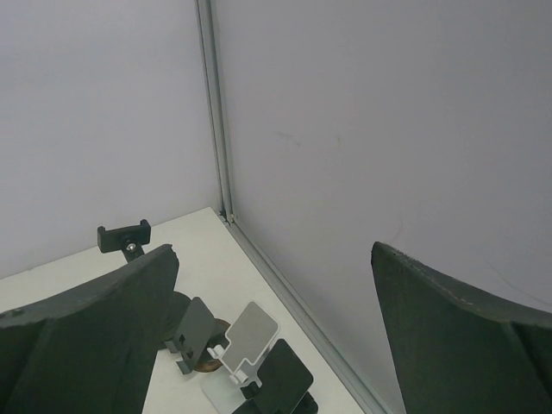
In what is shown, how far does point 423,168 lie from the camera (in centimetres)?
32.6

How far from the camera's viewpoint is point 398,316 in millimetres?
117

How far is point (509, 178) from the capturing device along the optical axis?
10.21 inches

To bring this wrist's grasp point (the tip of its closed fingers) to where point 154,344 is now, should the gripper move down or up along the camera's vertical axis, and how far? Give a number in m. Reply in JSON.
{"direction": "down", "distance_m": 0.031}

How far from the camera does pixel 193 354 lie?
49.8 cm

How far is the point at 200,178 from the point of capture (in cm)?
80.0

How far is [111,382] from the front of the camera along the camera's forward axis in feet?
0.30

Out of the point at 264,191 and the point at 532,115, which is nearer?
the point at 532,115

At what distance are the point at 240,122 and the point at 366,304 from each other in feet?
1.32

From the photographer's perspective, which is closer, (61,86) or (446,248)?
(446,248)

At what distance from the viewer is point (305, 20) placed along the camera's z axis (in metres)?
0.40

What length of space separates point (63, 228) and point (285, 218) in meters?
0.46

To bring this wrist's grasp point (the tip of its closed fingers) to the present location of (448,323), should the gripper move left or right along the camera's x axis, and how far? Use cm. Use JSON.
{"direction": "right", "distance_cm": 4.4}

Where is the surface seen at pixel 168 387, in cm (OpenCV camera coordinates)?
(-16.3, 26.5, 50.2)

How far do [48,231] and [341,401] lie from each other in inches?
24.92

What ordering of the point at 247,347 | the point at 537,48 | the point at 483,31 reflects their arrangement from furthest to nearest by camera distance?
the point at 247,347
the point at 483,31
the point at 537,48

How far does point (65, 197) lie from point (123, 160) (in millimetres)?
130

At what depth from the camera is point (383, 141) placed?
360 mm

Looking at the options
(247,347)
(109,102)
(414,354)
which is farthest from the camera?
(109,102)

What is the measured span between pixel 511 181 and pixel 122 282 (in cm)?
28.2

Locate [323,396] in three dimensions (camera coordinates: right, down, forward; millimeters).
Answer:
(69, 272, 492)

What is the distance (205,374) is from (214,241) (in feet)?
0.99

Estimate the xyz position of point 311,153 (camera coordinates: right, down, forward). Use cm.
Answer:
(5.0, -8.3, 48.5)

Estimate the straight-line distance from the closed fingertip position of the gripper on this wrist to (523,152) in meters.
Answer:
0.21

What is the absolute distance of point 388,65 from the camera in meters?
0.32

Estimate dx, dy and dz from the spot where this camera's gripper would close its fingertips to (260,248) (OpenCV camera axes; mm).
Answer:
(-37, 67, 617)

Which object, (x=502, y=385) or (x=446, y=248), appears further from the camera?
(x=446, y=248)
